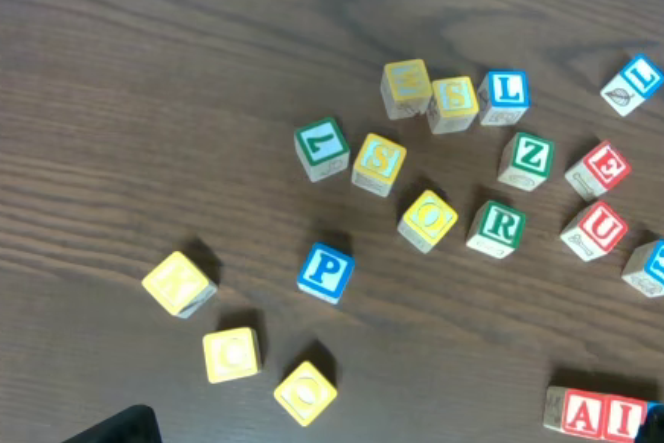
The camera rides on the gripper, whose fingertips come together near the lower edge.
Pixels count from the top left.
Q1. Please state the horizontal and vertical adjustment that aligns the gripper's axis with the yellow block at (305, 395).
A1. Left by 5.6 cm; down by 14.0 cm

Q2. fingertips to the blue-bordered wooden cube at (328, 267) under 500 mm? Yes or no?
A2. Yes

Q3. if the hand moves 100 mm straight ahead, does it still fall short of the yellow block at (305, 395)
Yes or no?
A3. Yes

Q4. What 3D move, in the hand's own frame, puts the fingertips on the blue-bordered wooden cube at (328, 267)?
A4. Left by 4.4 cm; down by 7.6 cm; forward by 22.2 cm

